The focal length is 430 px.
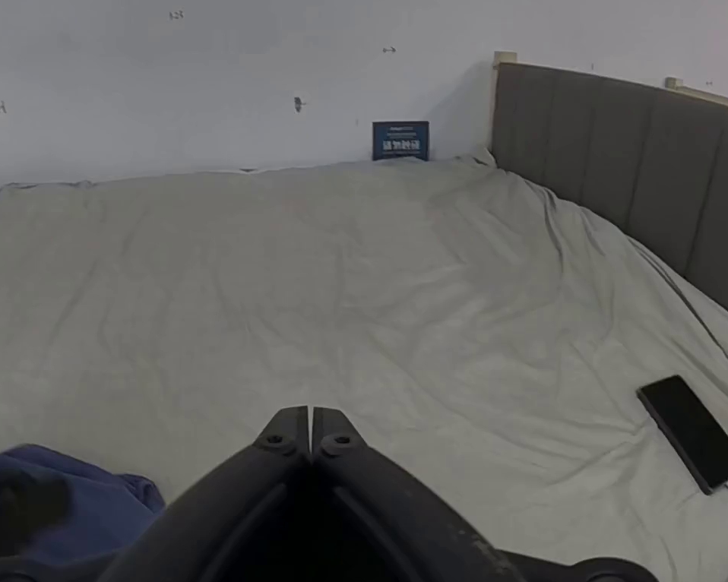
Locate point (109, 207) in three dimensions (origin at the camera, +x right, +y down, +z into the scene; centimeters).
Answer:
(-59.4, -18.2, 87.5)

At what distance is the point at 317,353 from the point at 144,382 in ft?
0.67

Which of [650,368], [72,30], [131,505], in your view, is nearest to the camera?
[131,505]

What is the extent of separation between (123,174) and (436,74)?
3.296ft

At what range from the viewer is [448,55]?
3.734ft

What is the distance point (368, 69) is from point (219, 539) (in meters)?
1.26

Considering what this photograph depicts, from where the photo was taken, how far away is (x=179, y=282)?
61.4 cm

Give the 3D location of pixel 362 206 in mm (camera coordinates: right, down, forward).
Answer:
(-3, -175, 883)

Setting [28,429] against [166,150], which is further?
[166,150]

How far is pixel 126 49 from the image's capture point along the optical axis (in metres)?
0.95

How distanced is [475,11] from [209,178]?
0.93 m

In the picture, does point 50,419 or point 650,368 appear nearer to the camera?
point 50,419

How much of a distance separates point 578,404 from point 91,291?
676 mm

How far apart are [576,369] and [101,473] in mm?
504

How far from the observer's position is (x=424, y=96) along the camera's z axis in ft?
3.91

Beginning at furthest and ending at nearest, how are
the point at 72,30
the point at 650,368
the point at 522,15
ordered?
the point at 522,15 > the point at 72,30 > the point at 650,368

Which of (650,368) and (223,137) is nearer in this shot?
(650,368)

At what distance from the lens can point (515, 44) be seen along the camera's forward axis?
3.768 feet

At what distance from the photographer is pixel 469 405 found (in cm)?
44.2

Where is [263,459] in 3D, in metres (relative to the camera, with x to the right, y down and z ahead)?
(-0.020, 0.036, 0.087)

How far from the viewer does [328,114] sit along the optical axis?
117.1cm

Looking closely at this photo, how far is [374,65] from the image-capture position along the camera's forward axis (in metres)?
1.12

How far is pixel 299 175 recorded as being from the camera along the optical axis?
1.09 meters
